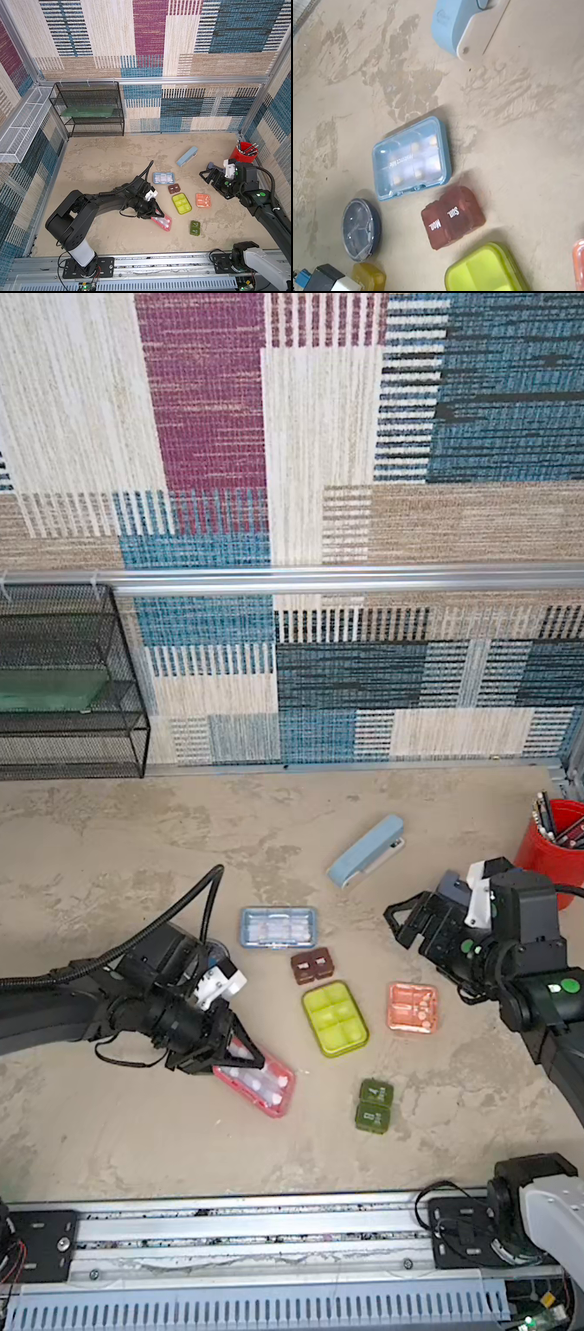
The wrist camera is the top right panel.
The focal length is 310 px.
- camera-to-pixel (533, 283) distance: 25.4 cm
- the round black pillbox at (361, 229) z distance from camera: 38.8 cm
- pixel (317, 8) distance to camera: 57.7 cm
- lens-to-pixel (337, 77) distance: 50.3 cm
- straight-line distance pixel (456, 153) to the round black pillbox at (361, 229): 16.4 cm
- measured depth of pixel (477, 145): 30.4 cm
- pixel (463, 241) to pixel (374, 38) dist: 29.3 cm
